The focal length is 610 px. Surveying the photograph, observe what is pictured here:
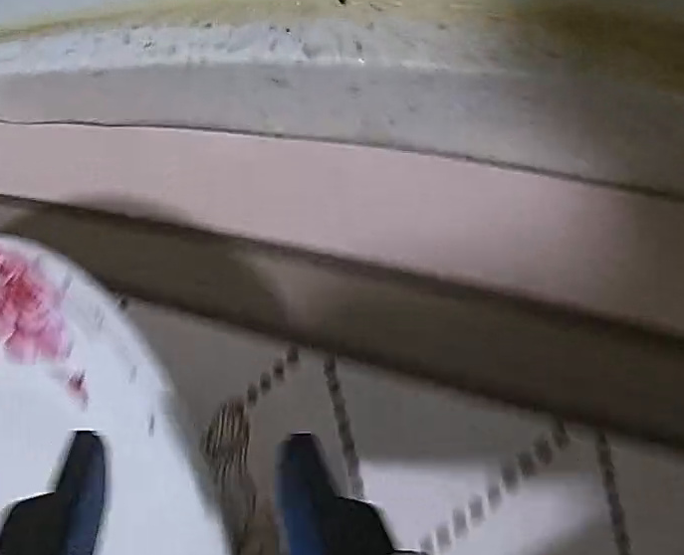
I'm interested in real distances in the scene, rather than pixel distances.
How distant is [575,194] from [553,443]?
0.179 ft

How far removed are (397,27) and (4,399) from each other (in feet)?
0.549

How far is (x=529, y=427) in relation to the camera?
0.423ft

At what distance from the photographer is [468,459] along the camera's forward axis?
13.2cm

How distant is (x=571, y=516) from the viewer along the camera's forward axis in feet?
0.398

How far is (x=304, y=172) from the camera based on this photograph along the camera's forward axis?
0.519 feet

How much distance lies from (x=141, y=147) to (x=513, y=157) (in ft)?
0.362

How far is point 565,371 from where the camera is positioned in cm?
12.9

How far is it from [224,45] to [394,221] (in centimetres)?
5.7

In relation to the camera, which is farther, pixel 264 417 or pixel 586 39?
pixel 264 417

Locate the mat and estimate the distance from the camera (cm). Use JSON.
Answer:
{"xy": [642, 482], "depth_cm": 11.7}

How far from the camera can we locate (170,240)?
17.1 centimetres

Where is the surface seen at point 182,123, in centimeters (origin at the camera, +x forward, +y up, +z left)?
(16.6, 4.4, 4.4)

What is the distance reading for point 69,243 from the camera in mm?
185

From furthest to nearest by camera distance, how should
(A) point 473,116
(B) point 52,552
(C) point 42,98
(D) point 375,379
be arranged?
(C) point 42,98 → (D) point 375,379 → (A) point 473,116 → (B) point 52,552

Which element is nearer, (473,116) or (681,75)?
(681,75)

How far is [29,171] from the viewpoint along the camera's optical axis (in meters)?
0.197

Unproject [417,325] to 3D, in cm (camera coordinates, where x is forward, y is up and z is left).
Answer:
(14.2, -1.1, -1.8)
